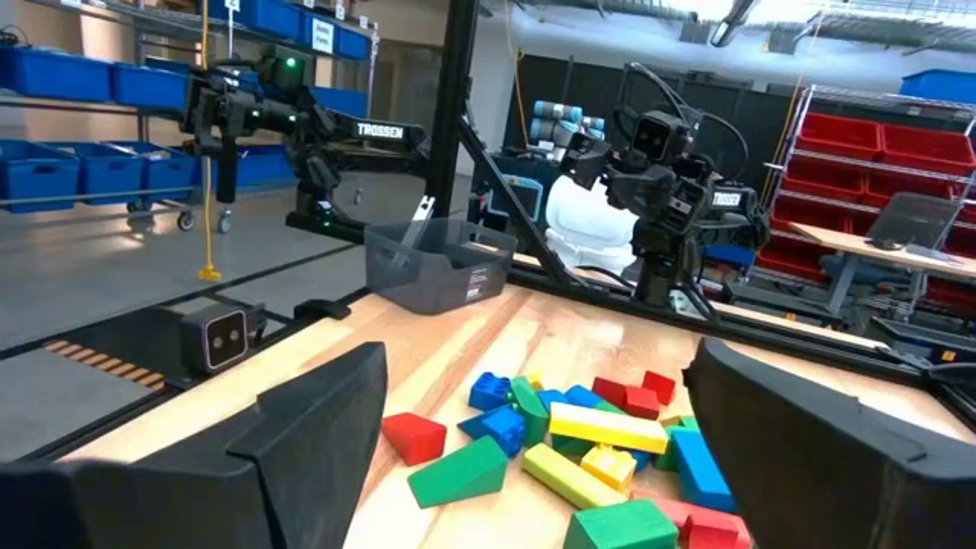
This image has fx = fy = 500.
(1) In the camera's image, would moving the small blue square block at [703, 482] straight to the right head it toward the green block at [465, 475]?
Solution: no
(2) Is this statement true or false: the green block at [465, 475] is not to the right of the small blue square block at [703, 482]?
Solution: true
